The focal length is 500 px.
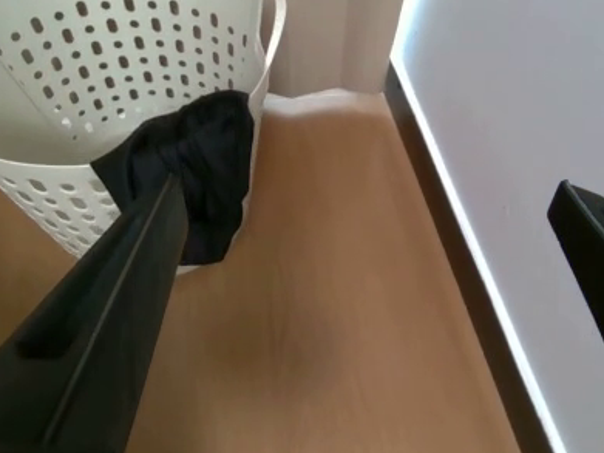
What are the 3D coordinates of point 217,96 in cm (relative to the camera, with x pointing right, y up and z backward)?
(-9.5, 14.6, -56.9)

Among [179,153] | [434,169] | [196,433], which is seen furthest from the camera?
[434,169]

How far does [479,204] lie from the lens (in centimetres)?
72.7

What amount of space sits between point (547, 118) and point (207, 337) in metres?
0.553

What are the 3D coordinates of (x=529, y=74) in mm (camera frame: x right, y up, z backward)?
(261, 174, -558)

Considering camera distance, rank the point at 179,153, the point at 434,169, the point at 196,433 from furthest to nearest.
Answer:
the point at 434,169 > the point at 196,433 > the point at 179,153

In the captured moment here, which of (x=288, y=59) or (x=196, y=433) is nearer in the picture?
(x=196, y=433)

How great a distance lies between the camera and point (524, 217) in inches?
24.12

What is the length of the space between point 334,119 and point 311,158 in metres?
0.117

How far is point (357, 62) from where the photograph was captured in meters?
0.976

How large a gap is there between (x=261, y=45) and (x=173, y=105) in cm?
26.7

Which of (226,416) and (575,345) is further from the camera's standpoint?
(226,416)

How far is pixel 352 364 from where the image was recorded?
0.747m

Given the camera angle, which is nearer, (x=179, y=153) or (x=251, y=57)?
(x=179, y=153)

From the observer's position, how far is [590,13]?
1.466 feet

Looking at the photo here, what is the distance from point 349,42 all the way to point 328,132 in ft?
0.580

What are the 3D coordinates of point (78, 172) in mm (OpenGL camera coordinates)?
(-232, 56, -535)

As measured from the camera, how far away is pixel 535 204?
0.584 metres

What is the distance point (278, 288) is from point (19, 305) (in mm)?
397

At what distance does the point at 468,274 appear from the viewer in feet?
2.542

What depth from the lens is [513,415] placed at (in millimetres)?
691

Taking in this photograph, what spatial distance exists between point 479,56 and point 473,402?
0.490 meters

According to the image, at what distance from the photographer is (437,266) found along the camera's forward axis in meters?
0.843
